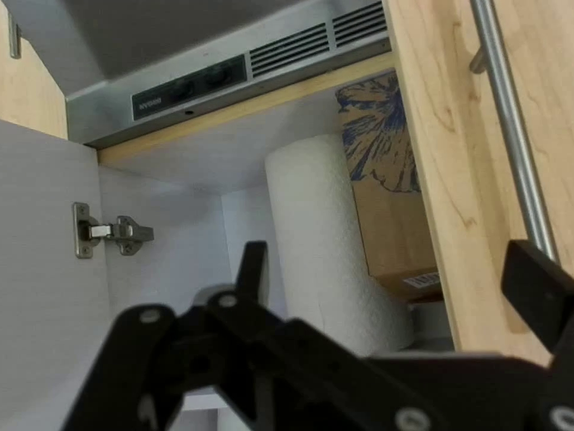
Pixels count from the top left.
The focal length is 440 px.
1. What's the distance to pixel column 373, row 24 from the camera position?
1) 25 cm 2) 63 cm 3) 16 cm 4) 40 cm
4) 40 cm
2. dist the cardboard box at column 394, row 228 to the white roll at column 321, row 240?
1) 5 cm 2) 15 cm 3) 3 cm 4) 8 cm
2) 15 cm
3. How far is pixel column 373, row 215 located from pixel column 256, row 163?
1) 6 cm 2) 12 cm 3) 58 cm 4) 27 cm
4) 27 cm
